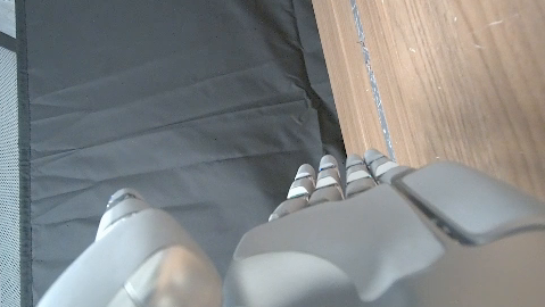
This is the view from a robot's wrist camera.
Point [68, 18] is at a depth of 69.4 cm.
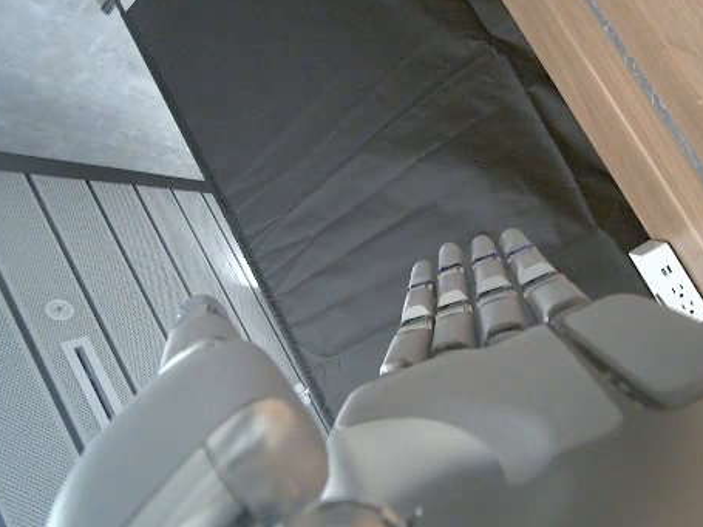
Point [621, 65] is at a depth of 40.5 cm.
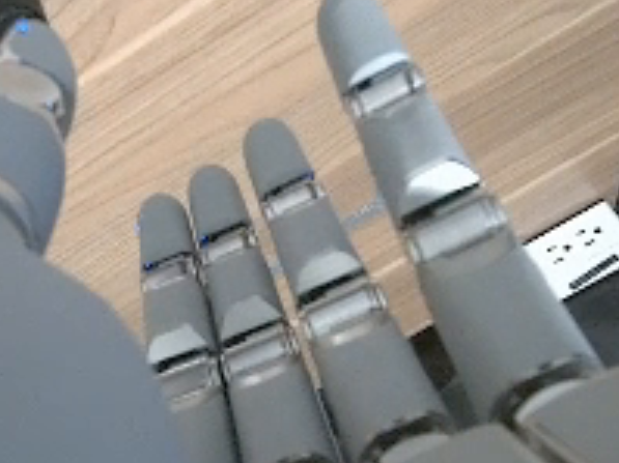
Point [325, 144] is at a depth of 46.7 cm.
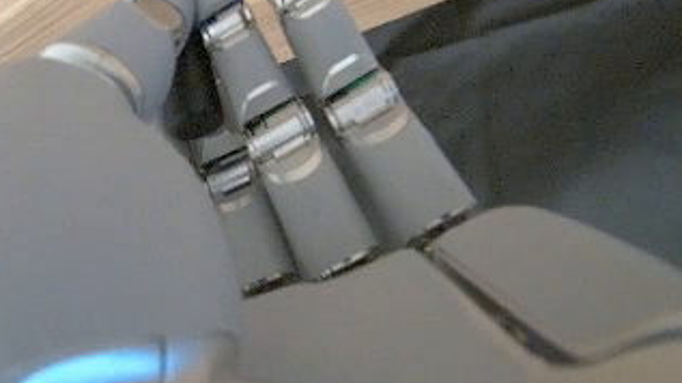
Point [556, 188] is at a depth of 54.1 cm.
